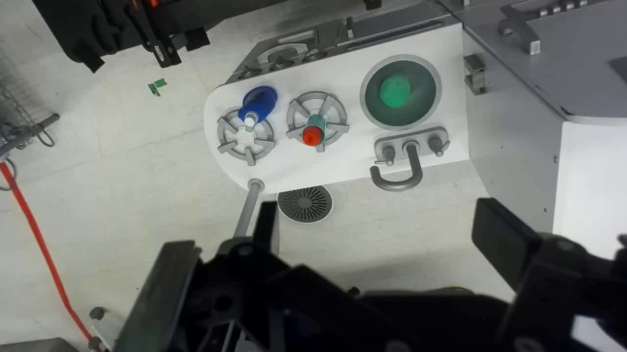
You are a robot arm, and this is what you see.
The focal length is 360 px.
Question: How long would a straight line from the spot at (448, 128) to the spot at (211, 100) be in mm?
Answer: 516 millimetres

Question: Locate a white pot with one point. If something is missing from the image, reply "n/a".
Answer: n/a

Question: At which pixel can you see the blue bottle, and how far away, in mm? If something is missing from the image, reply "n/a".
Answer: (260, 102), 700 millimetres

